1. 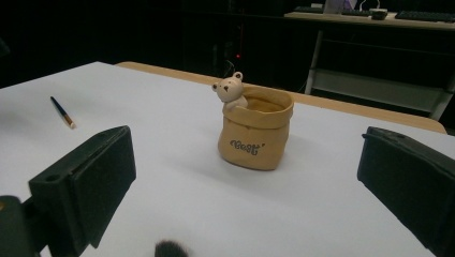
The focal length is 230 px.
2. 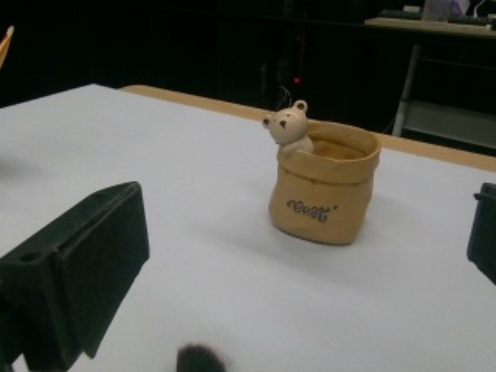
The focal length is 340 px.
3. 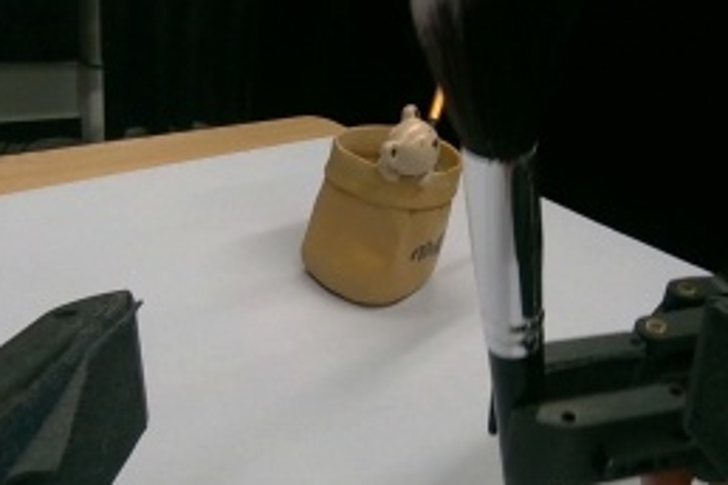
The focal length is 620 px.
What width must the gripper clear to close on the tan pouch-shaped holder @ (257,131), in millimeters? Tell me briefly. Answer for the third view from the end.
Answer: Maybe 71 mm.
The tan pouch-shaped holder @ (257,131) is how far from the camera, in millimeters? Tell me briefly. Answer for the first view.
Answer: It's roughly 240 mm from the lens.
